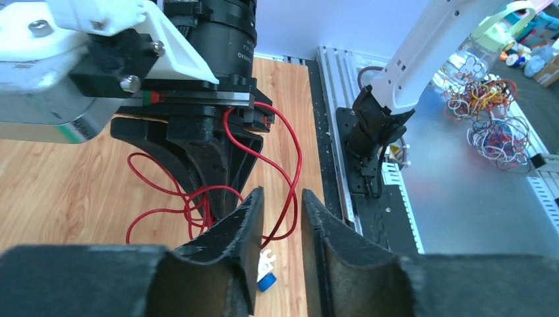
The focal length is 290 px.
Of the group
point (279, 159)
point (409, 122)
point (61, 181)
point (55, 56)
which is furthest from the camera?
point (409, 122)

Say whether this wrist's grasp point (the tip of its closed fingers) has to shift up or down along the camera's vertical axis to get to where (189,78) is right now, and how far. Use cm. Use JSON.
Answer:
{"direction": "up", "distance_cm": 5.3}

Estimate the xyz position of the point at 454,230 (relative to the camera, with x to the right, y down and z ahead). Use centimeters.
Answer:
(31.1, 12.7, 51.7)

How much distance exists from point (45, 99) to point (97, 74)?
0.015 m

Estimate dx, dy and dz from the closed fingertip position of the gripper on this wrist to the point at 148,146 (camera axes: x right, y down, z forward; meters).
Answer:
(-0.071, -0.025, 0.001)

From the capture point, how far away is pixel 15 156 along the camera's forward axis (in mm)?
403

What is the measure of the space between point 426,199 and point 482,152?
22.5 centimetres

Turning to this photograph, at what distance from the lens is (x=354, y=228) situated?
47.3 centimetres

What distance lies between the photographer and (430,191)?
554mm

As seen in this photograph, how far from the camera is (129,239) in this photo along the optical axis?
15.00 inches

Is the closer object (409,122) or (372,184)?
(372,184)

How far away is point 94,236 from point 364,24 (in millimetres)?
693

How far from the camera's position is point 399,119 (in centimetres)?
44.2

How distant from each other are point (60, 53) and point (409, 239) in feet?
1.684

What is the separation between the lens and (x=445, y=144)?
25.02 inches

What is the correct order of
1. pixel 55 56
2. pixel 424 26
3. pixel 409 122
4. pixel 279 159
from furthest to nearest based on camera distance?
1. pixel 409 122
2. pixel 279 159
3. pixel 424 26
4. pixel 55 56

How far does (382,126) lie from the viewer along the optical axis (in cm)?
44.6

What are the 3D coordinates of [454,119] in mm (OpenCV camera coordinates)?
(416, -101, 692)

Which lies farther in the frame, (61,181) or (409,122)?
(409,122)

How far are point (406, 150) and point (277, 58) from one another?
14.87 inches

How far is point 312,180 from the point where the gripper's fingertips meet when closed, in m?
0.361

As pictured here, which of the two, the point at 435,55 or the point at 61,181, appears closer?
the point at 435,55

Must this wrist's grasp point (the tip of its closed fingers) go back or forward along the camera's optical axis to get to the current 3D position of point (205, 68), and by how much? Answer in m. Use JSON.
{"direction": "back", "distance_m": 0.019}

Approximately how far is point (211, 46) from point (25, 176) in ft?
1.333

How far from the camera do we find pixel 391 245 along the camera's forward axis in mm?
468

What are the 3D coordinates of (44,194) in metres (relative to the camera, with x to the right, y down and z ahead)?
(-0.330, 0.046, 0.386)

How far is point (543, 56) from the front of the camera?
273.3 centimetres
